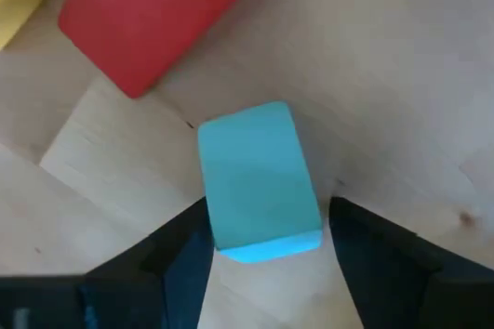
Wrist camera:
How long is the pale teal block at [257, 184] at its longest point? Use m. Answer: 0.048
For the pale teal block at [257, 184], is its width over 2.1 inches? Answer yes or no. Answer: No.
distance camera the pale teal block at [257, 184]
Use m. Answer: 0.086
